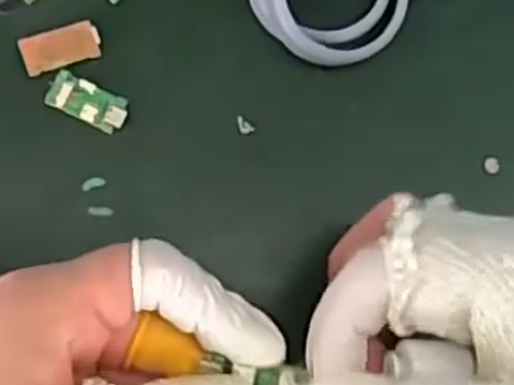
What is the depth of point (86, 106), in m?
0.337
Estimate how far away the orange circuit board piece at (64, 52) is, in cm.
34.1
